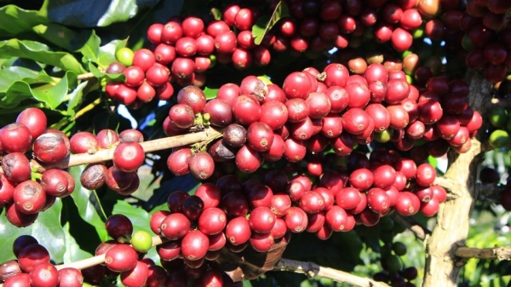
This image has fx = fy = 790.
- d(the cluster of coffee cherries at (324, 117), the berry stem at (145, 145)) (meters): 0.088
- foreground pick, the cluster of coffee cherries at (324, 117) vs the coffee cherry at (51, 147): coffee cherry
- the berry stem at (145, 145) camera range (meters): 0.328
- spatial distance the coffee cherry at (51, 147) to pixel (365, 32) (meters): 0.200
- depth at pixel (364, 47) (meters): 0.461
- estimated depth of pixel (496, 10) (meters): 0.388
- pixel (346, 100) observed depth (meters): 0.367
